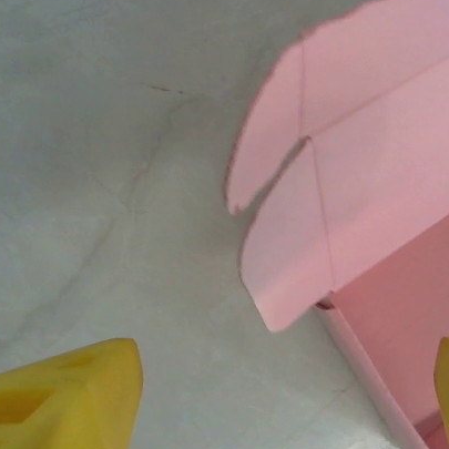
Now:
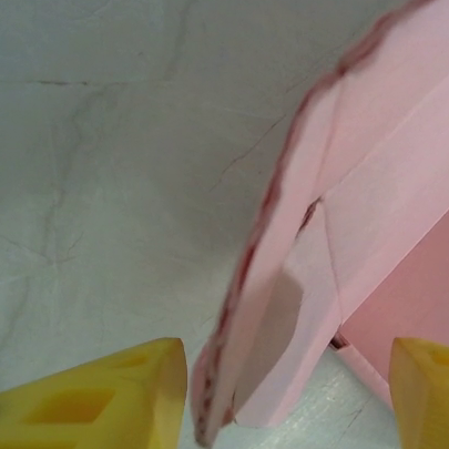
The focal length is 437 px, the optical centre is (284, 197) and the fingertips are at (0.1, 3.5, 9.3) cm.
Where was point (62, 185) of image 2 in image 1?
[150, 159]
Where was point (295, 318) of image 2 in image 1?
[285, 228]
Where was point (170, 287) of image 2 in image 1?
[209, 248]
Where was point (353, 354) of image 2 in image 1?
[343, 324]
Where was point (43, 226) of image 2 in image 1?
[131, 185]
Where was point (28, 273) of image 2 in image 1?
[113, 216]
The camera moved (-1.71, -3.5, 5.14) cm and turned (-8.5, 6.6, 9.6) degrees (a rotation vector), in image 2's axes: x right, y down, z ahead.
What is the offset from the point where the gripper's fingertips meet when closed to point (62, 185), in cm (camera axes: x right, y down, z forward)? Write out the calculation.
Same point in image 1: (150, 159)
Lens distortion: small
Without the rotation = (150, 159) rotated by (8.5, -6.6, -9.6) degrees = (79, 118)
Parallax in y = 118 − 185 = -67 px
Pixels from centre = 118 − 197 = -79 px
Depth = (focal length × move down − pixels from centre × move ahead) / parallax = (437 × (-3.5) − (-79) × 5.14) / (-67) = (-1529.5 − (-406.06)) / (-67) = -1123.44 / (-67) = 16.8 cm
Right of the camera = (x − centre x) × depth / focal length = (62 − 284) × 16.8 / 437 = -8.5 cm
Down from the camera = (y − centre y) × depth / focal length = (185 − 197) × 16.8 / 437 = -0.5 cm
From the fingertips = (right, down, depth) − fingertips = (-8.5, -0.5, 16.8) − (0.1, 3.5, 9.3) = (-8.6, -4.0, 7.5) cm
Would the fingertips close on that exact spot? no
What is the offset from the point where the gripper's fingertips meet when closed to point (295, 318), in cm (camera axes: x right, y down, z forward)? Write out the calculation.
Same point in image 1: (285, 228)
Lens distortion: small
Without the rotation = (285, 228) rotated by (8.5, -6.6, -9.6) degrees = (234, 167)
Parallax in y = 167 − 318 = -151 px
Pixels from centre = 167 − 197 = -30 px
Depth = (focal length × move down − pixels from centre × move ahead) / parallax = (437 × (-3.5) − (-30) × 5.14) / (-151) = (-1529.5 − (-154.2)) / (-151) = -1375.3 / (-151) = 9.1 cm
Right of the camera = (x − centre x) × depth / focal length = (295 − 284) × 9.1 / 437 = 0.2 cm
Down from the camera = (y − centre y) × depth / focal length = (318 − 197) × 9.1 / 437 = 2.5 cm
From the fingertips = (right, down, depth) − fingertips = (0.2, 2.5, 9.1) − (0.1, 3.5, 9.3) = (0.1, -1.0, -0.2) cm
Would the fingertips close on that exact spot? yes
